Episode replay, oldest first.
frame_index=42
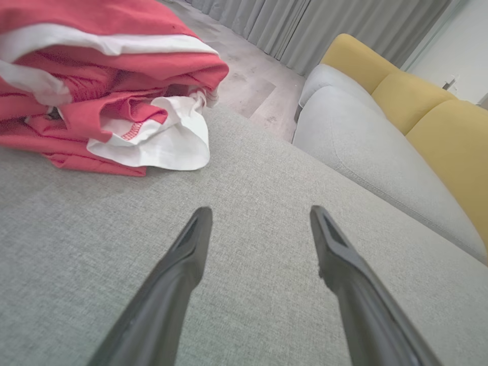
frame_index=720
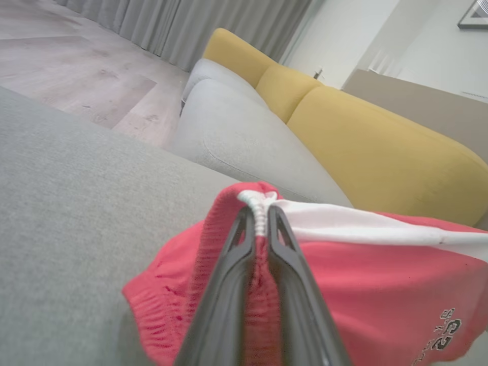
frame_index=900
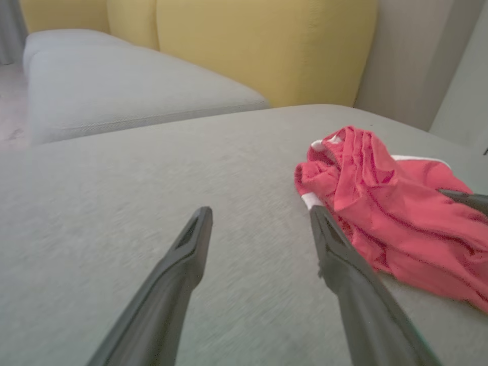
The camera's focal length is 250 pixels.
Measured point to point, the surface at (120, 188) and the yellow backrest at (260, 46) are 73.4 cm apart.
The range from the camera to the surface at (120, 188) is 21.1 cm.
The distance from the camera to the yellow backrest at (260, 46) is 78.6 cm.
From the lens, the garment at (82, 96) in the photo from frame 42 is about 18.2 cm away.
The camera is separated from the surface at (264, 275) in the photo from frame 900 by 15.4 cm.
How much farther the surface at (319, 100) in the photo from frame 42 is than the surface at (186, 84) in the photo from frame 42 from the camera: 100.0 cm.
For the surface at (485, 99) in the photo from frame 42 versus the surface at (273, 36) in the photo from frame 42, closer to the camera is the surface at (485, 99) in the photo from frame 42.
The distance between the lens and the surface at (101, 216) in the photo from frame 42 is 16.3 cm.
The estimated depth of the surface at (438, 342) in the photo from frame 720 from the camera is 19.6 cm.
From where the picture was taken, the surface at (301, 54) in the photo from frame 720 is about 287.7 cm away.
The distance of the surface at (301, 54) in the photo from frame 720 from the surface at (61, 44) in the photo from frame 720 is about 228.0 cm.
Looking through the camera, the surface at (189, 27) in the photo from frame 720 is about 319.1 cm away.
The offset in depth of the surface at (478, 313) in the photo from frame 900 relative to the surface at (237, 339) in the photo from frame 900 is 2.3 cm.
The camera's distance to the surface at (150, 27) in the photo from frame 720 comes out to 312.5 cm.
